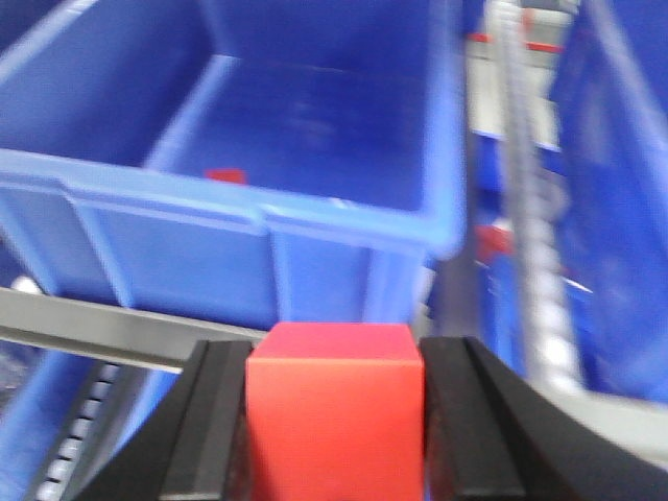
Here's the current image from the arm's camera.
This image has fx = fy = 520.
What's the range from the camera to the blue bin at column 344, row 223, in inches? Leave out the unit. 12.1
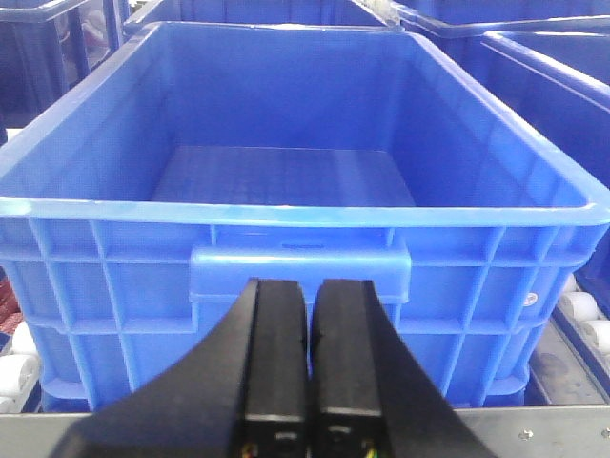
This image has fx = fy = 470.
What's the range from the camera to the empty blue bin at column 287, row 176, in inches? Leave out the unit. 22.6
